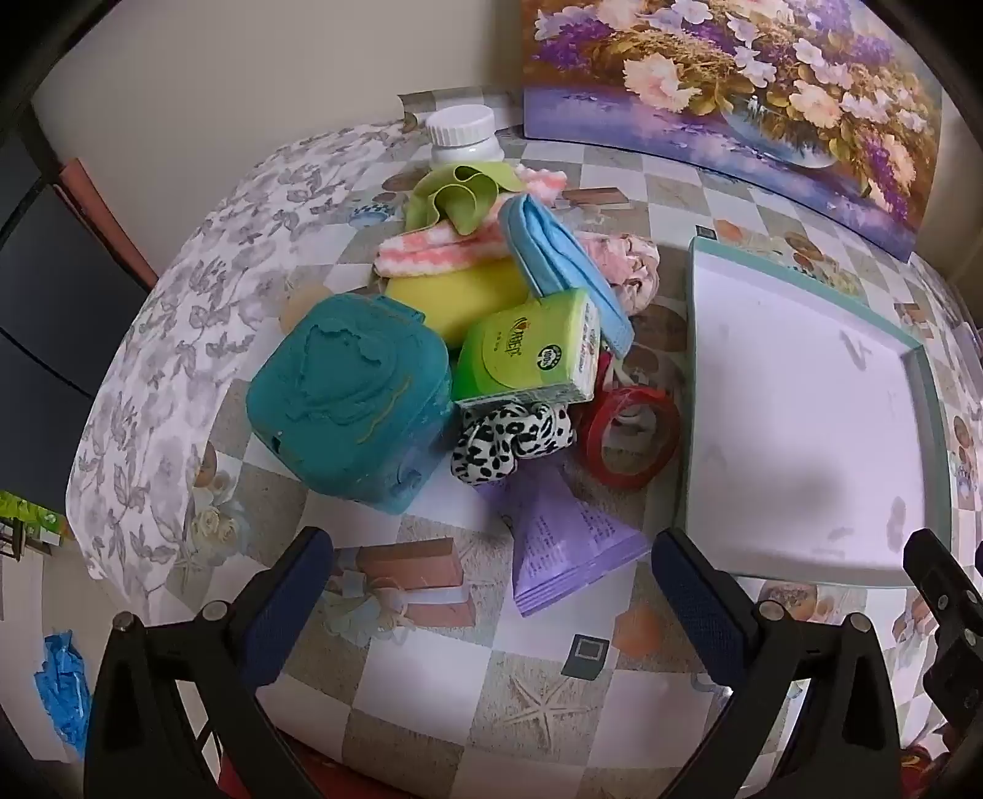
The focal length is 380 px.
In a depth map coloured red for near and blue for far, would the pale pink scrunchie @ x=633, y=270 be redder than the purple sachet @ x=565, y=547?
no
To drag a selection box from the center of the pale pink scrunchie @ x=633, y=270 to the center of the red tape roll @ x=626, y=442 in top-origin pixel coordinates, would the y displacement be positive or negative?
positive
